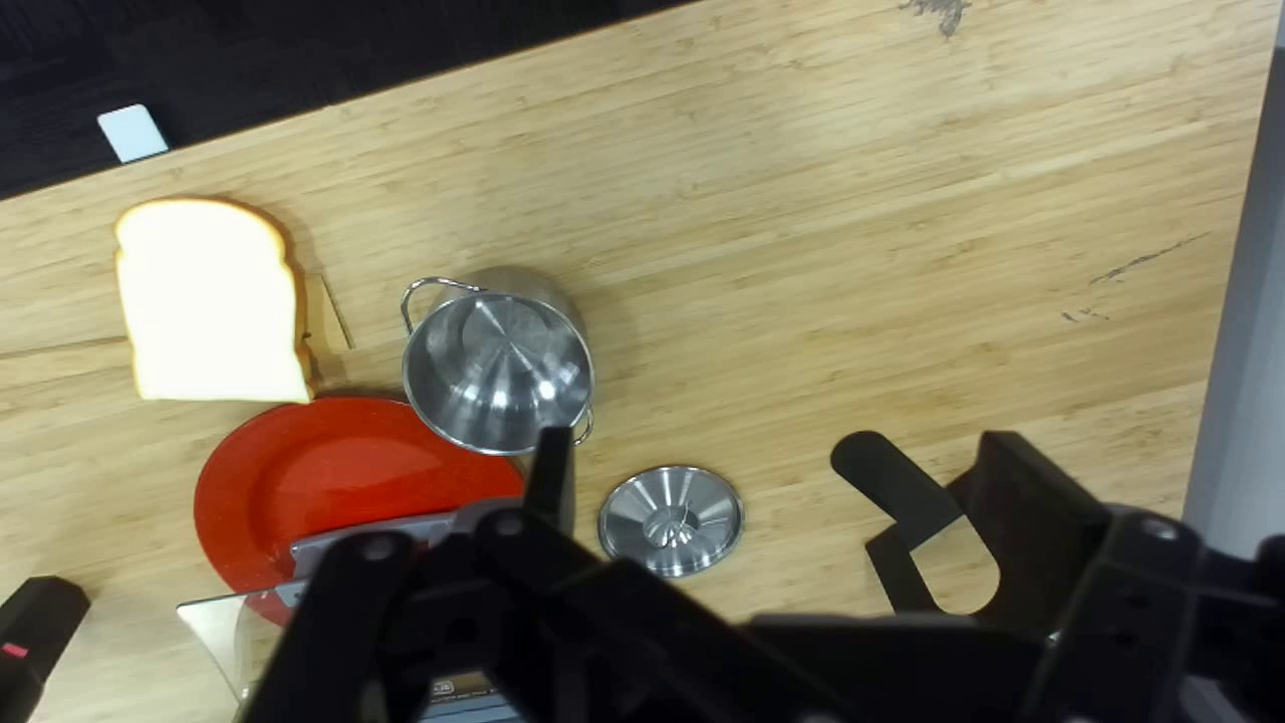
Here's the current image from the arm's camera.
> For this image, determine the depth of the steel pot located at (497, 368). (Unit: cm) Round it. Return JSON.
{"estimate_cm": 53}
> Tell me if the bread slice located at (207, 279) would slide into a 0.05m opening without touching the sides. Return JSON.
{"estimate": false}
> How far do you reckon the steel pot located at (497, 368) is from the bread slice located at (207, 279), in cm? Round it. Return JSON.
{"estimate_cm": 19}
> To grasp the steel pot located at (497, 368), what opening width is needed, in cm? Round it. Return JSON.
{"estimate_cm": 12}
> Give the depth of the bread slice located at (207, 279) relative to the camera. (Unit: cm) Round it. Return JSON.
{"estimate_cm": 47}
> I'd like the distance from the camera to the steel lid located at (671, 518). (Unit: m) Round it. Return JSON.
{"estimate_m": 0.61}
